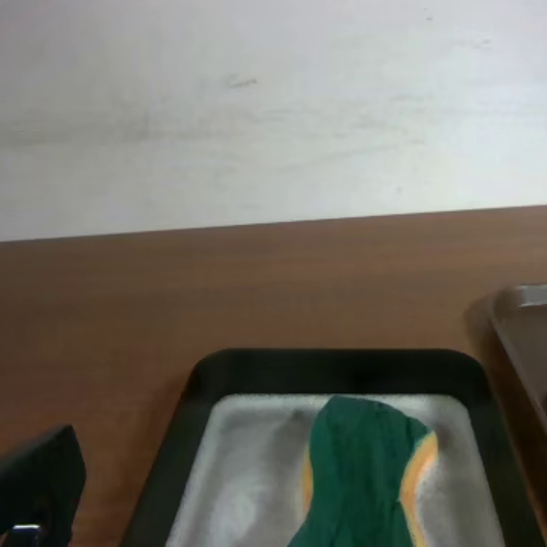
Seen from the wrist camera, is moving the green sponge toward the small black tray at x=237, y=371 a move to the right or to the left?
left
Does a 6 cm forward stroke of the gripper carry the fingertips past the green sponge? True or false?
false
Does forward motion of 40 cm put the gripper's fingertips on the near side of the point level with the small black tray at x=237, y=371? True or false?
false
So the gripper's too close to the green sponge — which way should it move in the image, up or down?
up
